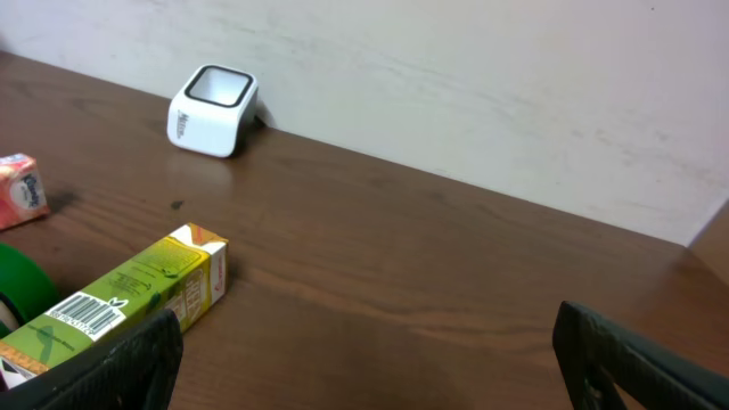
<question>how much left or right till im lined up with the barcode @ (84, 312)
[A] 148 mm to the left
[B] 148 mm to the right</question>
<answer>A</answer>
<question>The green packet @ (173, 278): nearer than 77 mm to the end effector's fingertips?
[A] No
[B] Yes</question>
<answer>A</answer>
<question>Report the distance the barcode @ (84, 312) lies ahead of the fingertips along the gripper's heading.
[A] 81 mm
[B] 45 mm</question>
<answer>A</answer>
